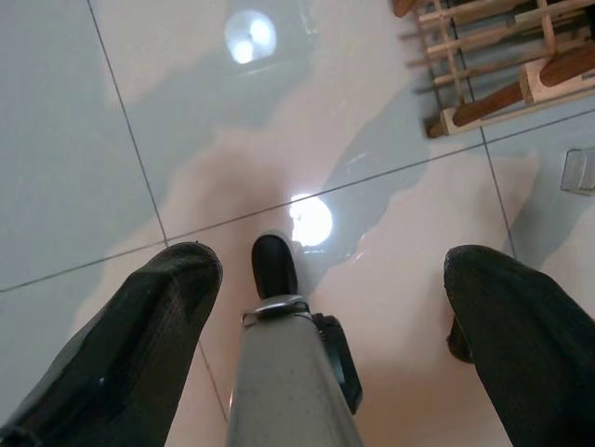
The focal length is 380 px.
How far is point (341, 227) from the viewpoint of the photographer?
2.232 feet

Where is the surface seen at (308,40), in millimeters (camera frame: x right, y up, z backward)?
(5, 322, -643)

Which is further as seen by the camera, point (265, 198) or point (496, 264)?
point (265, 198)

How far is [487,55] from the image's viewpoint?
2.171 ft

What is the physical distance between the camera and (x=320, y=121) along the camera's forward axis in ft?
2.17

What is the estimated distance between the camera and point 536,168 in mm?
675

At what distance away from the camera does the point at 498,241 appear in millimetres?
689

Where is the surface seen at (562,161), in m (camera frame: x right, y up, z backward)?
(0.463, 0.118, -0.671)

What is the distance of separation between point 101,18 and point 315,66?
1.224 feet

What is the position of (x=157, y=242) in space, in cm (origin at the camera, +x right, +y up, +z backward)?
(-26.6, -2.9, -67.0)

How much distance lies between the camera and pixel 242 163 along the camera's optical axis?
66.2 cm

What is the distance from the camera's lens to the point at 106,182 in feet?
2.16

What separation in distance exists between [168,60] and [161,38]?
37 millimetres

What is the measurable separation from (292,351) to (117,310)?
183 millimetres

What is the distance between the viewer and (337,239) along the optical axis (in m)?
0.68

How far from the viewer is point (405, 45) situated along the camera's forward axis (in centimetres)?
64.4

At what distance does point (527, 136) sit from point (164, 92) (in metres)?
0.65

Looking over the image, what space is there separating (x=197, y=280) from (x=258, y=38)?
65.5 cm

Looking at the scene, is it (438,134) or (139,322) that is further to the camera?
(438,134)
